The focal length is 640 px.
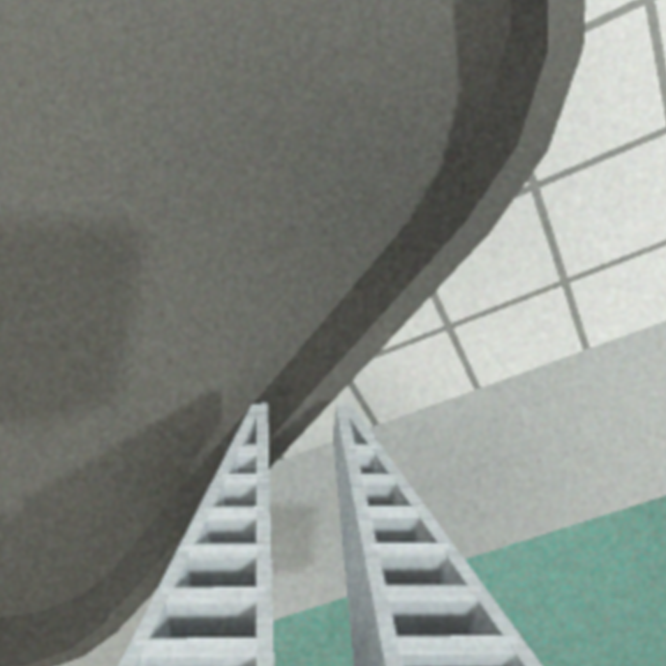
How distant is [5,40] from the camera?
0.282ft

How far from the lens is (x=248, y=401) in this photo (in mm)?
141

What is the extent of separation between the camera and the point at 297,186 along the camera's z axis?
108 millimetres

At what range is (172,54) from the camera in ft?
0.30

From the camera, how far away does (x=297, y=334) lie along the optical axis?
0.428 feet

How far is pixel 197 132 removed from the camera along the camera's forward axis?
100 mm

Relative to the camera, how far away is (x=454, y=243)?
0.340 ft

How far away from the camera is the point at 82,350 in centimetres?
12.7

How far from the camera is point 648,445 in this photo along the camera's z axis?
17.1 centimetres
